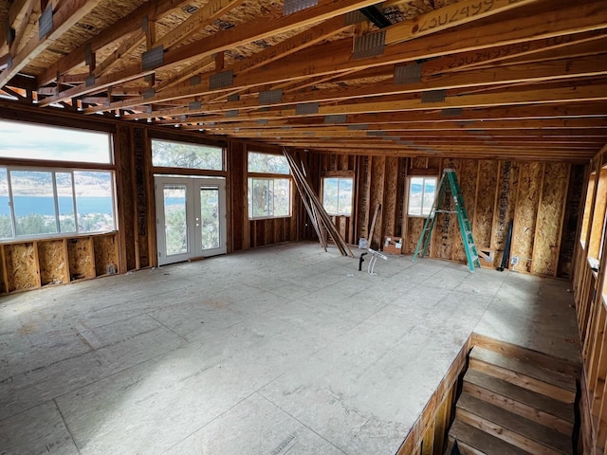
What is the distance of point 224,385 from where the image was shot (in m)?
2.87

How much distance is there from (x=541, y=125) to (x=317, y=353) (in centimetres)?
347

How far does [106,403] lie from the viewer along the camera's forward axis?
2.62 metres

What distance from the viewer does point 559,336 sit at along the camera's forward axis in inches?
158

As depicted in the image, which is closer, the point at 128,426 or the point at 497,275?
the point at 128,426

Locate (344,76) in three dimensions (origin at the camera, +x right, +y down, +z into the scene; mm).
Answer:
(397, -1457, 3012)

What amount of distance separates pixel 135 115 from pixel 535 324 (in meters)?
6.92

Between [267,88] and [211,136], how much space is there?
14.1 feet

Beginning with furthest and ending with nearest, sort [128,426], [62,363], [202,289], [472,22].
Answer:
1. [202,289]
2. [62,363]
3. [128,426]
4. [472,22]

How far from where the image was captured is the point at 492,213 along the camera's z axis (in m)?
7.39

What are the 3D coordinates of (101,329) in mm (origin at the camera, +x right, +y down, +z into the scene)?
(-2505, 1261, 3869)

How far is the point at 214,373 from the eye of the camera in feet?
9.95

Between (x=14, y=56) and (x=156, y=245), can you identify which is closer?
(x=14, y=56)

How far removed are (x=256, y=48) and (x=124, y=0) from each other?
3.50ft

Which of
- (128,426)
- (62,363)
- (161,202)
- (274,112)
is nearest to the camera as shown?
(128,426)

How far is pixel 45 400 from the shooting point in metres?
2.63

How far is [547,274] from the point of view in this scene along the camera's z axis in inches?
270

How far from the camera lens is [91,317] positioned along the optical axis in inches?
165

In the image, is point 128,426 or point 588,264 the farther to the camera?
point 588,264

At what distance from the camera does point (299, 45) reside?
2170mm

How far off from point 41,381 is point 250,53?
3.63m

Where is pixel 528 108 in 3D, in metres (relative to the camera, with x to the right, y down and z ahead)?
(2.24, -1.19, 3.12)

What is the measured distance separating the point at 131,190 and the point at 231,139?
2.67 metres
